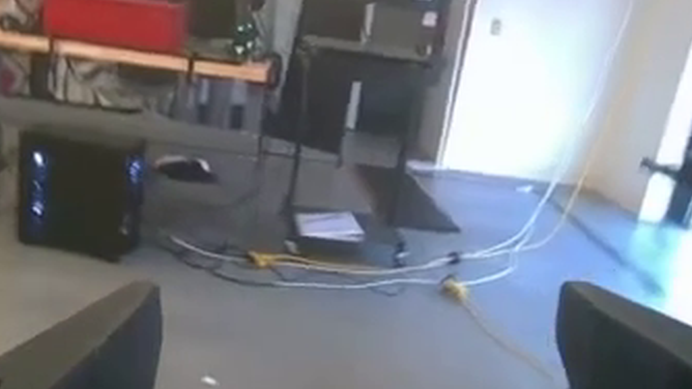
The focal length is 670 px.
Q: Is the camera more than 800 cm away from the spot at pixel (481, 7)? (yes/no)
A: No.
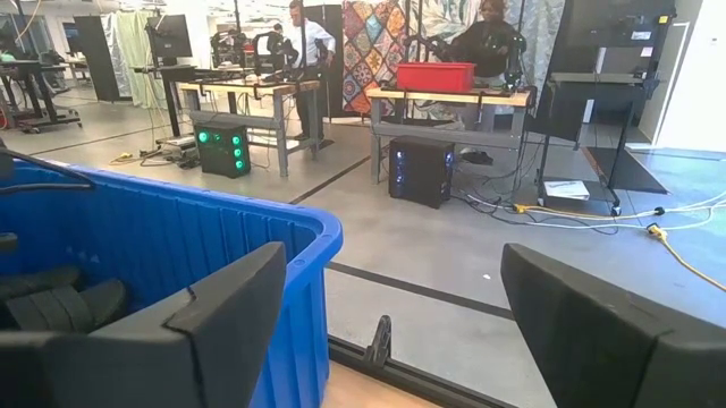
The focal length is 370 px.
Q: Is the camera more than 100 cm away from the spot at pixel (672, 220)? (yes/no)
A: Yes.
